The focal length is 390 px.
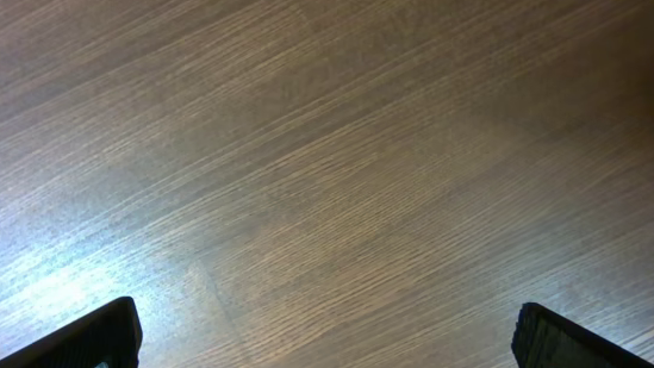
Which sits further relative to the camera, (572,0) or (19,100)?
(19,100)

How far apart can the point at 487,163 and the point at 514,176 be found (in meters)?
0.02

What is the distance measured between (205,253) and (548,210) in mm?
274

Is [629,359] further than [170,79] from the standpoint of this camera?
No

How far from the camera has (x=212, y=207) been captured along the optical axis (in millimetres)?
312

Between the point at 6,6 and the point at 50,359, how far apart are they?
1.214ft

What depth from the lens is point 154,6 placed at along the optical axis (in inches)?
12.09

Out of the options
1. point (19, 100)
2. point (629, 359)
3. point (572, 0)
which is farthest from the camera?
point (19, 100)

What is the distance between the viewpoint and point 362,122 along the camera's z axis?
30.3 cm

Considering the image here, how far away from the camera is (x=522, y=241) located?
0.987ft

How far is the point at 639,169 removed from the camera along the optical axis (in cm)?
29.4

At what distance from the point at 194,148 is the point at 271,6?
0.420 ft

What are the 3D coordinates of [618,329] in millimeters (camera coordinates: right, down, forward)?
(230, 115, 300)

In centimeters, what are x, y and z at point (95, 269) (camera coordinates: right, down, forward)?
(-18.9, 7.0, 31.9)

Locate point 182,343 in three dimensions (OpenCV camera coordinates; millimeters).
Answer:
(-117, 130, 318)

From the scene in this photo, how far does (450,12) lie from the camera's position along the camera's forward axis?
29.7 centimetres

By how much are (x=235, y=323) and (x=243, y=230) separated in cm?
7.6

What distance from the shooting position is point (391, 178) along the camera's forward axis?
0.997ft

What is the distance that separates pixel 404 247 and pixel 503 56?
0.552 ft

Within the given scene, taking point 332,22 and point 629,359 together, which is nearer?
point 629,359

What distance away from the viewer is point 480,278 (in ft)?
1.00

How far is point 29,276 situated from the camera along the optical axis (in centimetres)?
32.2

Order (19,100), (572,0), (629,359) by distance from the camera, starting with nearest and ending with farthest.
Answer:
(629,359)
(572,0)
(19,100)
